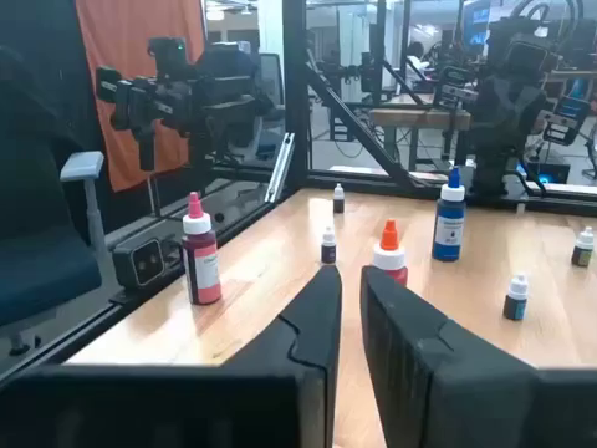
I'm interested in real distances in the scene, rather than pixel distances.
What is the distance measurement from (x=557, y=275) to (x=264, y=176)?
0.573 metres

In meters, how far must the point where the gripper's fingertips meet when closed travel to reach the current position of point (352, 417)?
0.220

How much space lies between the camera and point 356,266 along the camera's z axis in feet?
1.639

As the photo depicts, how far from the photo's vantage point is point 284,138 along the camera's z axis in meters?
0.784

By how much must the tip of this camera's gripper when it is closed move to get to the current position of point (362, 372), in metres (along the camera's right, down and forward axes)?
(0.038, 0.104, 0.221)

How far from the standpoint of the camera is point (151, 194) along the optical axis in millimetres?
2556

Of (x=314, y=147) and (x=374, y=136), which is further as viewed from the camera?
(x=314, y=147)

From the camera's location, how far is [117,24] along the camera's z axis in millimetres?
2014

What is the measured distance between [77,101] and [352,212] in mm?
1763

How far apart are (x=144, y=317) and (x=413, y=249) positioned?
0.343 m

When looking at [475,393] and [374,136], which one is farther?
[374,136]

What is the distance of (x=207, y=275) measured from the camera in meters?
0.421

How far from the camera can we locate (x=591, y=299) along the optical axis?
1.362 ft

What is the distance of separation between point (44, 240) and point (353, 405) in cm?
107.9

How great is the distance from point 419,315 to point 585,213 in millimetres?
716

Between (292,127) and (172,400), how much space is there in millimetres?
771

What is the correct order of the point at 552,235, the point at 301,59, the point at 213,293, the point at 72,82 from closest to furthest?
the point at 213,293
the point at 552,235
the point at 301,59
the point at 72,82

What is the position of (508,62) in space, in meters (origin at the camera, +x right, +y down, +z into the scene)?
(0.273, -0.210, 0.510)

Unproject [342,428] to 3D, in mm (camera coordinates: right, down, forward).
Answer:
(31, 143, 281)

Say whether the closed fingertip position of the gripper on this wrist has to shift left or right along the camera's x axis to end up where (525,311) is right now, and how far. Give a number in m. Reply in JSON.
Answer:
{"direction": "right", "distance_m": 0.217}

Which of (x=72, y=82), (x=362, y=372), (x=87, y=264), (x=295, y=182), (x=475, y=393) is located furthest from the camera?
(x=72, y=82)

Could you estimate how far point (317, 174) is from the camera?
82.9cm

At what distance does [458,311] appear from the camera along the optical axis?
40.6 centimetres

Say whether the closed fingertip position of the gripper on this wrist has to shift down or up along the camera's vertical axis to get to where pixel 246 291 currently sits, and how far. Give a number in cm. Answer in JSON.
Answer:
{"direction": "down", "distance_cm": 5.8}

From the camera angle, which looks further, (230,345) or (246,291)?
(246,291)

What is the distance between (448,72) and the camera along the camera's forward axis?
1.733ft

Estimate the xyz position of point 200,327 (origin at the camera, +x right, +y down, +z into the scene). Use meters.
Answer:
(-0.094, 0.101, 0.396)
